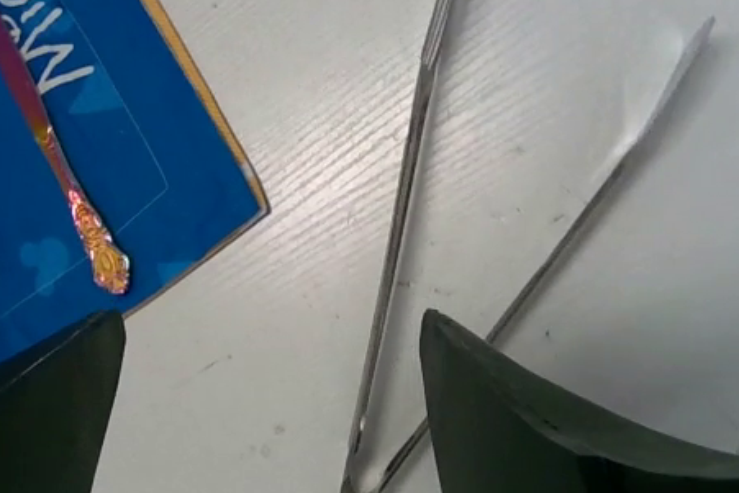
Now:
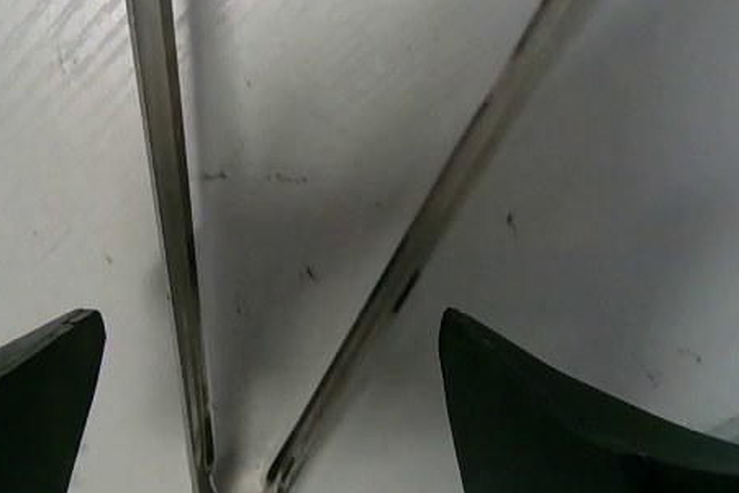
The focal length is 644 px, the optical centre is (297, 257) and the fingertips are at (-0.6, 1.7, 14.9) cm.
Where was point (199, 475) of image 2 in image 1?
[344, 462]
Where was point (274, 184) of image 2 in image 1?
[432, 293]
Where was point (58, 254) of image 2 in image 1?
[312, 309]
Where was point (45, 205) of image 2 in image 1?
[315, 283]
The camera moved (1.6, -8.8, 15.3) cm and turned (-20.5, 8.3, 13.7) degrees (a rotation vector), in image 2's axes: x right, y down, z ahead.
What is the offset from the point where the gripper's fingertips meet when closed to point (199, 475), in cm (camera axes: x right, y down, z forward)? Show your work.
Match in image 1: (344, 462)
Lens distortion: small
Corrected for the turn = (344, 462) rotated by (20.5, -8.3, -13.7) degrees = (269, 221)
Parallax in y = 221 - 475 = -254 px
Pixels from centre = 221 - 257 = -36 px
Depth = (focal length * move down - pixels from centre * move ahead) / parallax = (644 * (-8.8) - (-36) * 15.3) / (-254) = (-5667.2 - (-550.8)) / (-254) = -5116.4 / (-254) = 20.1 cm
Right of the camera = (x - centre x) * depth / focal length = (199 - 297) * 20.1 / 644 = -3.1 cm
Down from the camera = (y - centre y) * depth / focal length = (475 - 257) * 20.1 / 644 = 6.8 cm
Offset = (right, down, depth) - fingertips = (-3.1, 6.8, 20.1) - (-0.6, 1.7, 14.9) = (-2.5, 5.1, 5.2) cm
Between the fingers? no
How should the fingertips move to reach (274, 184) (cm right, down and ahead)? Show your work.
Match in image 1: (432, 293)
Lens distortion: small
Corrected for the turn = (432, 293) rotated by (20.5, -8.3, -13.7) degrees = (318, 36)
Parallax in y = 36 - 184 = -148 px
Pixels from centre = 36 - 257 = -221 px
Depth = (focal length * move down - pixels from centre * move ahead) / parallax = (644 * (-8.8) - (-221) * 15.3) / (-148) = (-5667.2 - (-3381.3)) / (-148) = -2285.9 / (-148) = 15.4 cm
Right of the camera = (x - centre x) * depth / focal length = (274 - 297) * 15.4 / 644 = -0.5 cm
Down from the camera = (y - centre y) * depth / focal length = (184 - 257) * 15.4 / 644 = -1.7 cm
Offset = (right, down, depth) - fingertips = (-0.5, -1.7, 15.4) - (-0.6, 1.7, 14.9) = (0.1, -3.4, 0.5) cm
Between the fingers? no
